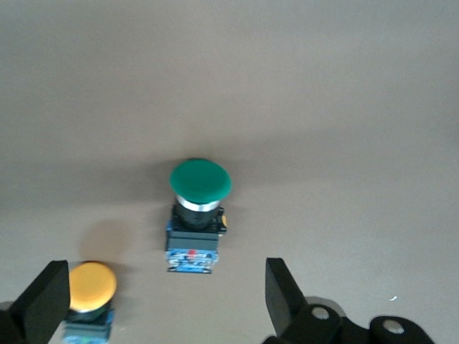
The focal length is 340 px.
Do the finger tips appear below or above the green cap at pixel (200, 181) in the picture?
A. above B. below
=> B.
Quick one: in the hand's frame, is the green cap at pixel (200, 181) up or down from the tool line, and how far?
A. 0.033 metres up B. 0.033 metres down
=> A.
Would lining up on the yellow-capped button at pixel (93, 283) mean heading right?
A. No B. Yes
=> A.
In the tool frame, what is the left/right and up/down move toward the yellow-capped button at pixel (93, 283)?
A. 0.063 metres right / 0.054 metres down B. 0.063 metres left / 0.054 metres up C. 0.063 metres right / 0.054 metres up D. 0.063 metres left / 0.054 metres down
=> D.
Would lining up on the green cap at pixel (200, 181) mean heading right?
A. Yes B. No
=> A.
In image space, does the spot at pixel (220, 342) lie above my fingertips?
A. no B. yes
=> A.
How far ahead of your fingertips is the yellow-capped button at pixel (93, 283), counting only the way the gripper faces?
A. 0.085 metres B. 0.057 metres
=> A.
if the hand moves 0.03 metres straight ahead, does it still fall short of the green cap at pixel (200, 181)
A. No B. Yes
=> B.
